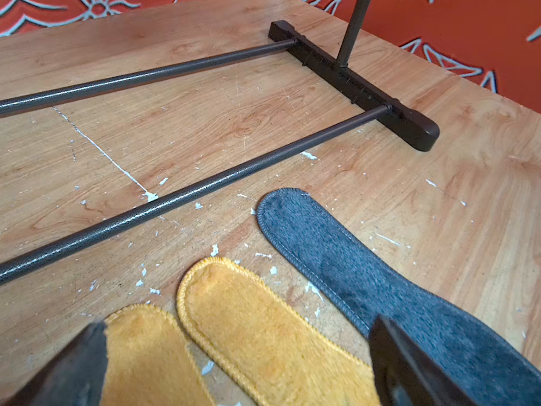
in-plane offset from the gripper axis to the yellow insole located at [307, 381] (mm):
right 50 / down 110
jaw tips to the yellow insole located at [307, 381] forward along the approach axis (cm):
4.8
